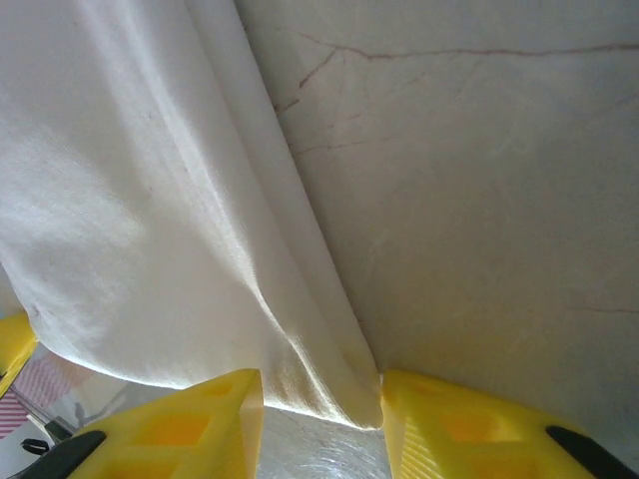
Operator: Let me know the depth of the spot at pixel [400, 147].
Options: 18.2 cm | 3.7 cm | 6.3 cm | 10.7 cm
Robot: 6.3 cm
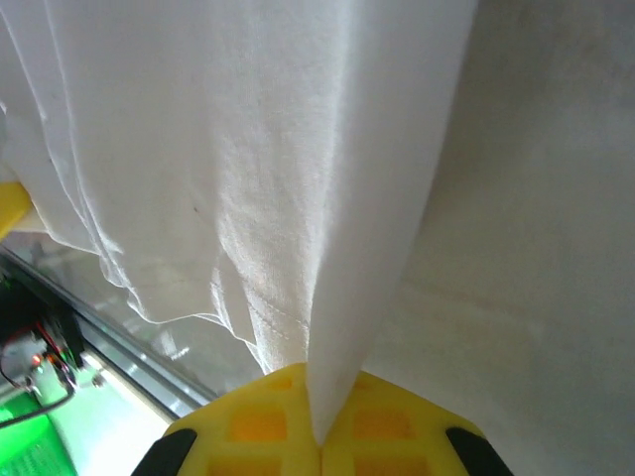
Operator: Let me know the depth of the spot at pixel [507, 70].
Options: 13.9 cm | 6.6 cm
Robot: 6.6 cm
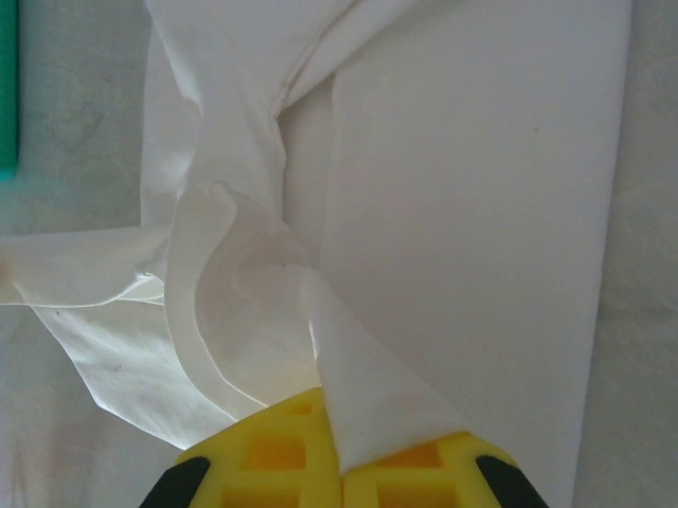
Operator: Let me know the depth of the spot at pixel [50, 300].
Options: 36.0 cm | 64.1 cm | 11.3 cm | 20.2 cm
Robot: 20.2 cm
